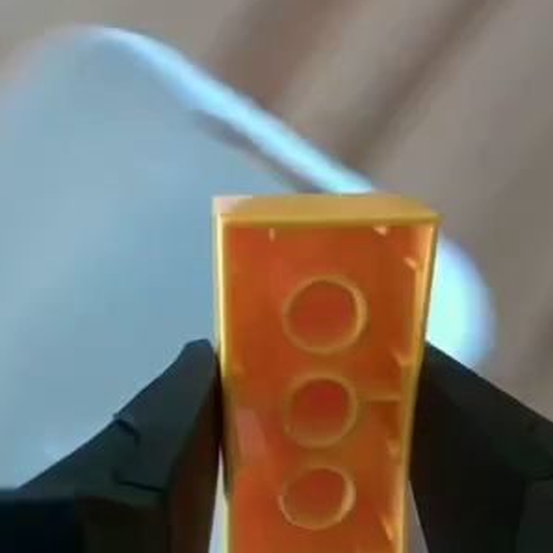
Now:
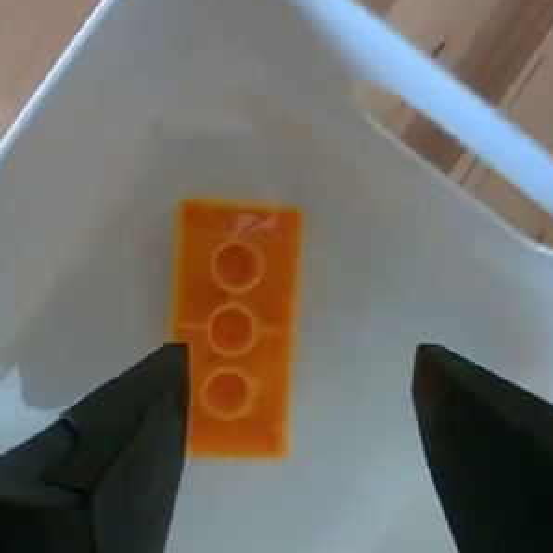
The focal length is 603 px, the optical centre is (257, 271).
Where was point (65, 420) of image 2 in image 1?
on the gripper
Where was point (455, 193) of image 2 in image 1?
hidden
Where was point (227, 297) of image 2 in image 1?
moved
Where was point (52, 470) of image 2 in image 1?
on the gripper
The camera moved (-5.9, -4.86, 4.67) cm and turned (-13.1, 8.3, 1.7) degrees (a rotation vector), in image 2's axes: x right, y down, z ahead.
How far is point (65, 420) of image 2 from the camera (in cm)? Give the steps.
Match in image 1: it moves with the camera, so can't triangulate
Depth ≈ 7.4 cm
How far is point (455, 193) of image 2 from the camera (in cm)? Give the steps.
Match in image 1: hidden, so can't triangulate
Depth ≈ 18.5 cm
